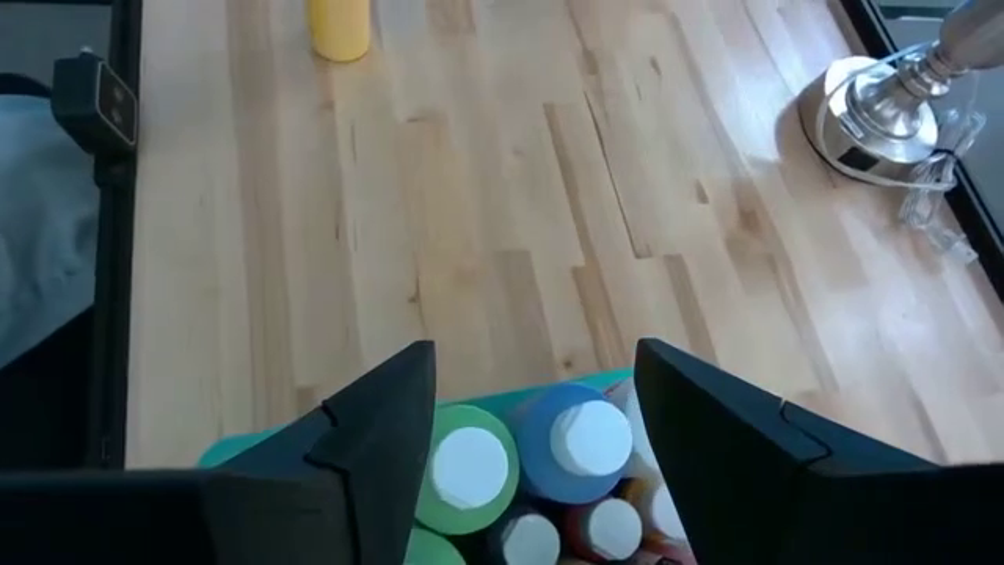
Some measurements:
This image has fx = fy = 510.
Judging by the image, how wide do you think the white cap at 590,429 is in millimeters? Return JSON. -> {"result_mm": 30}
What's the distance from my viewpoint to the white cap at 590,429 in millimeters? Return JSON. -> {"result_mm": 191}
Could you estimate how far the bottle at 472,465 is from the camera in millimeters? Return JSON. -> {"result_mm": 178}
